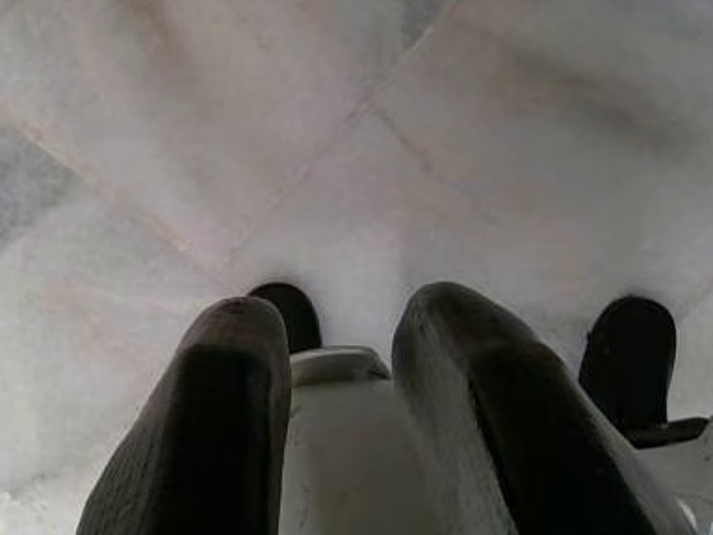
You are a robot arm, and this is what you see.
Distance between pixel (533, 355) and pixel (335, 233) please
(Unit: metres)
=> 0.565 m
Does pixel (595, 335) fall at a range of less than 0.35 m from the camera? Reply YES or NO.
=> NO
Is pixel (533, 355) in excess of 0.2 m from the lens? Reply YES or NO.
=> NO
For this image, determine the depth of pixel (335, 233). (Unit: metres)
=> 0.642 m
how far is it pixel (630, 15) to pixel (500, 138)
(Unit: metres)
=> 0.155 m
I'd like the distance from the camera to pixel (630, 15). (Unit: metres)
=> 0.670 m
